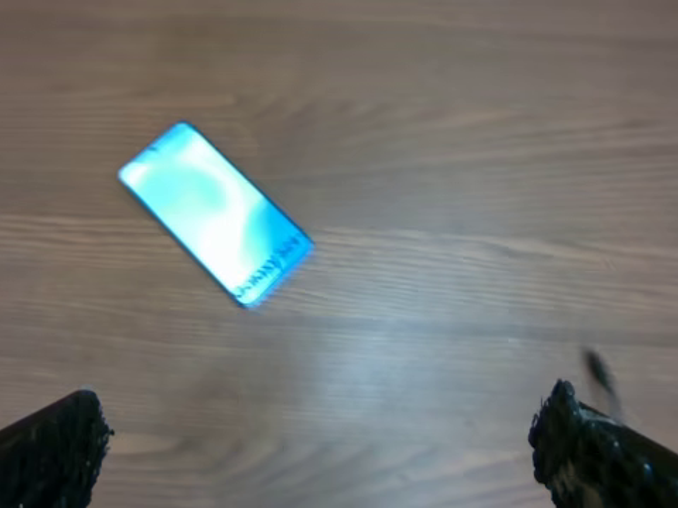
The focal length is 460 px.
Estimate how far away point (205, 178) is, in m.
0.372
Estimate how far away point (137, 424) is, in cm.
32.9
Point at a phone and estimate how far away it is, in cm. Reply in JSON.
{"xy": [229, 225], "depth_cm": 36.3}
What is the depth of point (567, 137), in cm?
40.7
